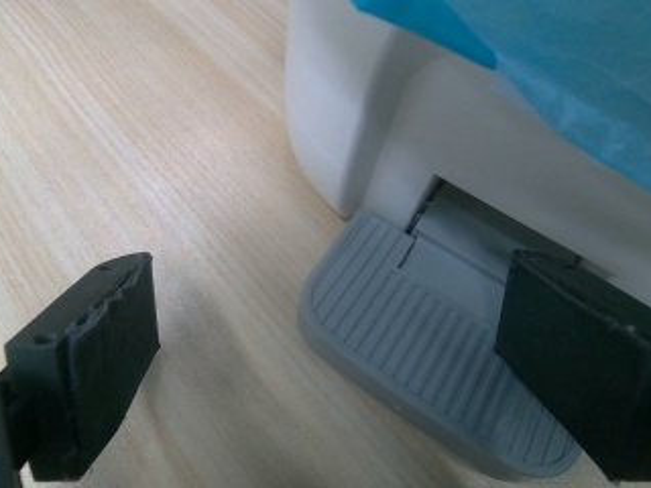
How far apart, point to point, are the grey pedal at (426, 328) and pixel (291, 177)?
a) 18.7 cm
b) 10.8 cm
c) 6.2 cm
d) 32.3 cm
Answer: c) 6.2 cm
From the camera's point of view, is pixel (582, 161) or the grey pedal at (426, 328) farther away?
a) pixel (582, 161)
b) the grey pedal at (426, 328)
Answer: b) the grey pedal at (426, 328)
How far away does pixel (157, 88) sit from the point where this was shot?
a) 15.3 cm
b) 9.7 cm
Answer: a) 15.3 cm
